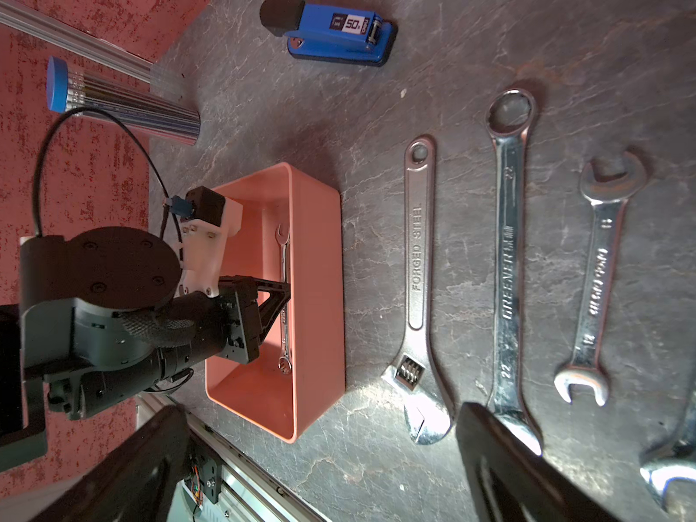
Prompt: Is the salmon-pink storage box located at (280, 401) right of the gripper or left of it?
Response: left

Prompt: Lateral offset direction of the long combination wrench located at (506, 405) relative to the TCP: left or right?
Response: right

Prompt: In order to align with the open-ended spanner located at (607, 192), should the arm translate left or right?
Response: right

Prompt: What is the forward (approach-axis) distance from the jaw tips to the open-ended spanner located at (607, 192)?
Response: 122 mm

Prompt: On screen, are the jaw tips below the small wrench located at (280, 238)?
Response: yes

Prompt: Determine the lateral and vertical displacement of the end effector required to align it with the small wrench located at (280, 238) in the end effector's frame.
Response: 52 mm left; 66 mm down

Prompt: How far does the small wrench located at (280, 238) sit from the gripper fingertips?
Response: 310 mm

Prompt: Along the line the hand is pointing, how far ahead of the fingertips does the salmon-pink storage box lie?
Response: 163 mm

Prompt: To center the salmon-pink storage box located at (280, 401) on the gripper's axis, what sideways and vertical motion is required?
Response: 43 mm left; 193 mm down

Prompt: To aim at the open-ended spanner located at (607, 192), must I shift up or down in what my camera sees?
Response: up

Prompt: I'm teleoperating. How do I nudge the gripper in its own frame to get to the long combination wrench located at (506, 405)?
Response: 140 mm right; 102 mm down; 88 mm forward

